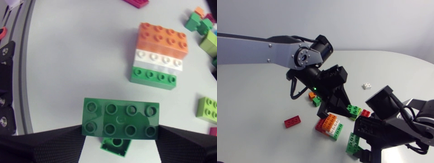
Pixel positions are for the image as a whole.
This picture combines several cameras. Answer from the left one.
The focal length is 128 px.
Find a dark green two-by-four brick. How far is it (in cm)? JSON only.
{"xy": [122, 118], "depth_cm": 11.0}
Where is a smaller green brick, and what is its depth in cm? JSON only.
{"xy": [116, 145], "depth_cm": 14.1}
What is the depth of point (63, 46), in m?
0.191
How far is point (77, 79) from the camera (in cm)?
17.9
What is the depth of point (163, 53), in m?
0.149
